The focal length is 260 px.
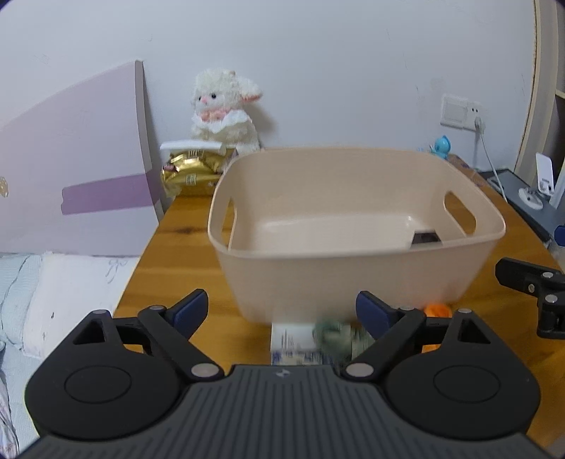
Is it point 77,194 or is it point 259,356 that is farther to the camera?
point 77,194

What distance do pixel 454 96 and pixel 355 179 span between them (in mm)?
519

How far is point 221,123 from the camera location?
19.78 inches

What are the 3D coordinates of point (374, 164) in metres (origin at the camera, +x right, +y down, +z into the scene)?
(0.133, -0.095, 0.362)

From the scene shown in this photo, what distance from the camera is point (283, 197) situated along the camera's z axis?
38.9cm

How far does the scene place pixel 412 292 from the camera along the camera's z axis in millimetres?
229

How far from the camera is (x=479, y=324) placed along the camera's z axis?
0.239 ft

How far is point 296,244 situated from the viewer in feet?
1.242

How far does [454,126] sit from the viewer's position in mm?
617

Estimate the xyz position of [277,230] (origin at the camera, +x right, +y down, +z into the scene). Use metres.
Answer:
(-0.009, 0.002, 0.400)

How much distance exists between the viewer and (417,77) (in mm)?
542

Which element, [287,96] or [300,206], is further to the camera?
[287,96]

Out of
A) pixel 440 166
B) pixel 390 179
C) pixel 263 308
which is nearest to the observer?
pixel 263 308

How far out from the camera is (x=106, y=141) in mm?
553

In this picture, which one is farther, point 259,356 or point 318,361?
point 259,356

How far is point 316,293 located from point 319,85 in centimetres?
54.3

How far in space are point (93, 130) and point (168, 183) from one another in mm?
338

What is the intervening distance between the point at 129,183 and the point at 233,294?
545 millimetres

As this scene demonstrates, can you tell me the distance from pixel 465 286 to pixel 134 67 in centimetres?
77.0

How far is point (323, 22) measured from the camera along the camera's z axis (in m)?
0.472

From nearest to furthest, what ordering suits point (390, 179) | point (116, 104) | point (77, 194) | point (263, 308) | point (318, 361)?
1. point (318, 361)
2. point (263, 308)
3. point (390, 179)
4. point (116, 104)
5. point (77, 194)

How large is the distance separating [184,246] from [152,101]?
1.504ft

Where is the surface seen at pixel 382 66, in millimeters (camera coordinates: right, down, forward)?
(248, -408, 533)
